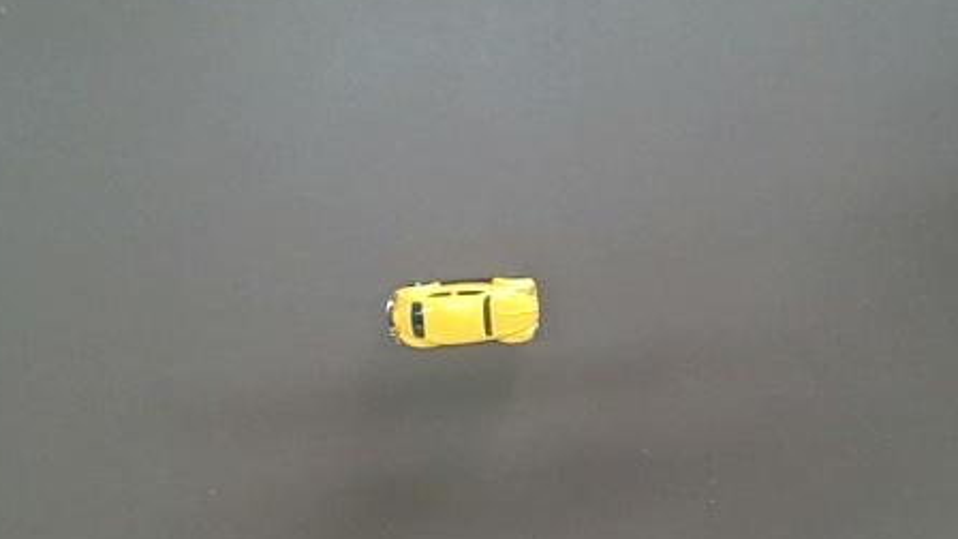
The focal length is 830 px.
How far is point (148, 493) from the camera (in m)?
0.65
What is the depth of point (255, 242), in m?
0.60
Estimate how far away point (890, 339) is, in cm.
63.0
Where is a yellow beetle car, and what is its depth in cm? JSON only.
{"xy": [465, 313], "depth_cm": 58.4}
